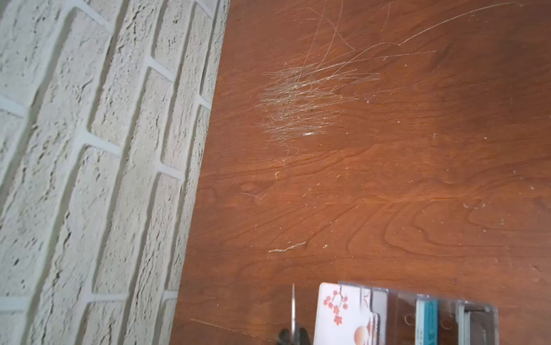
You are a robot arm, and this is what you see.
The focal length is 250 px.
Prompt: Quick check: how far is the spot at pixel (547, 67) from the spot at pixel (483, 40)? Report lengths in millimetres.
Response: 63 mm

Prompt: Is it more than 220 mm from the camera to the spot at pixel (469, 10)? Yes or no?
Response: Yes

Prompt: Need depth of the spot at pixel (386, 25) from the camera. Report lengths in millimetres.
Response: 328 mm

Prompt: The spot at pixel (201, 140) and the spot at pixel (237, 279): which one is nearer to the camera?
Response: The spot at pixel (237, 279)

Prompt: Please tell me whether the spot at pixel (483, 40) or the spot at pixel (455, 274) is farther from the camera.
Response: The spot at pixel (483, 40)

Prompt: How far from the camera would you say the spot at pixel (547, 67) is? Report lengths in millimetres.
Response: 219 mm

